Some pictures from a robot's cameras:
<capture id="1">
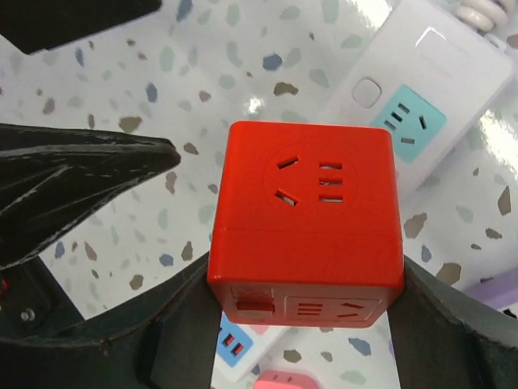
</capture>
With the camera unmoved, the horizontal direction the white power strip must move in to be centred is left.
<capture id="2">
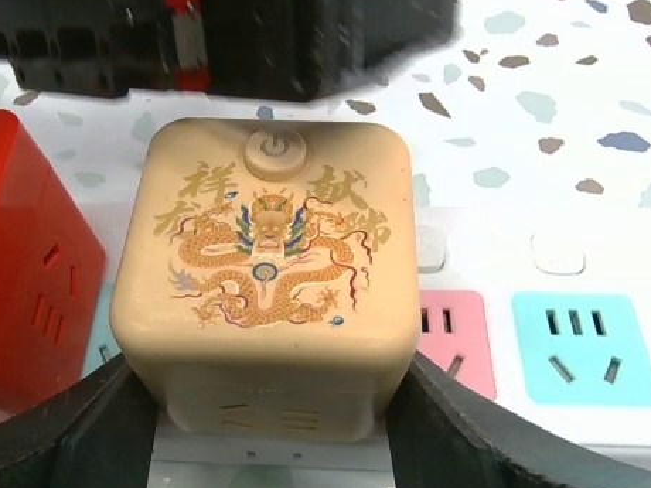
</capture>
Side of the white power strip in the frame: right.
